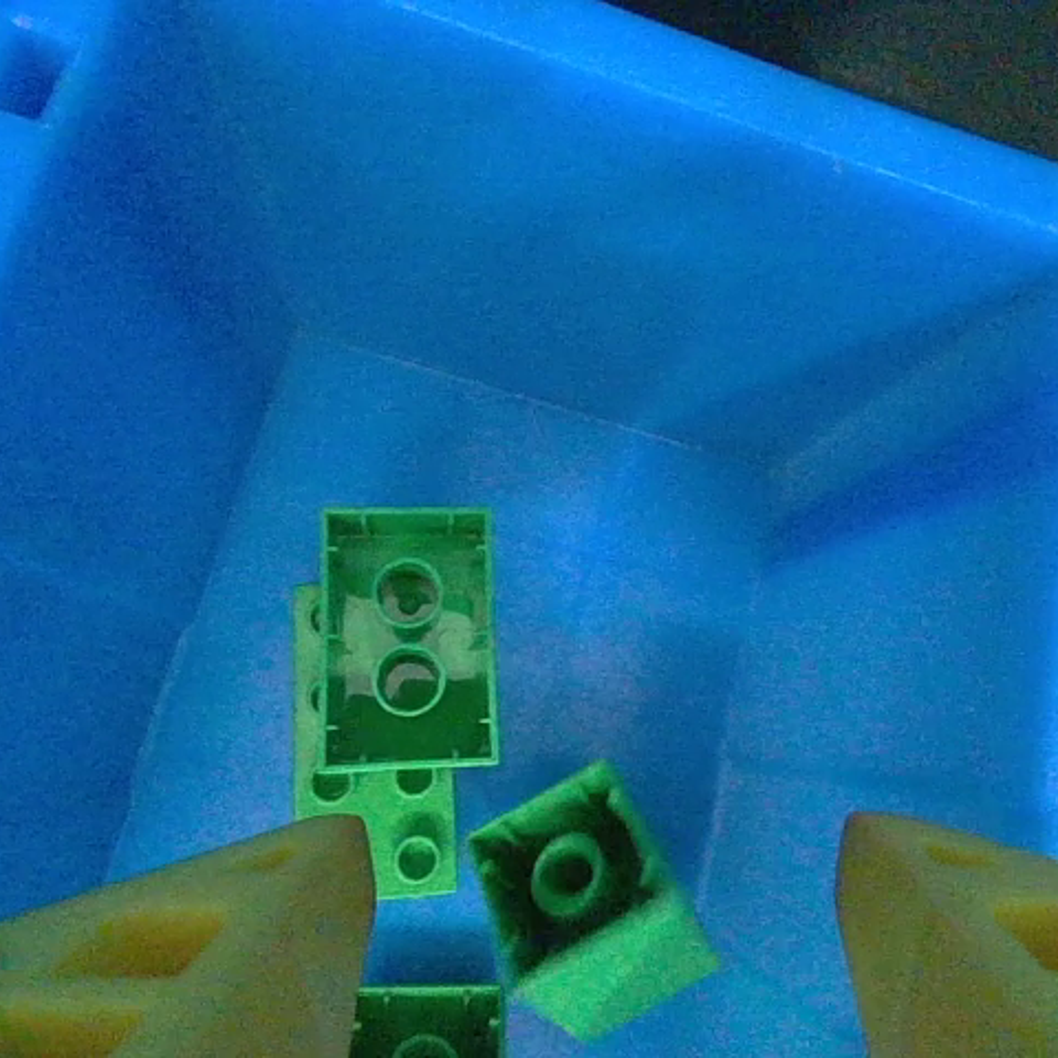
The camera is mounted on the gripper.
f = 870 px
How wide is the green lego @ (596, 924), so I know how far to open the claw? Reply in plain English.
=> 3.3cm or so.
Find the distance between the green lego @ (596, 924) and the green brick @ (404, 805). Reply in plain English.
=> Somewhere around 4.2cm.
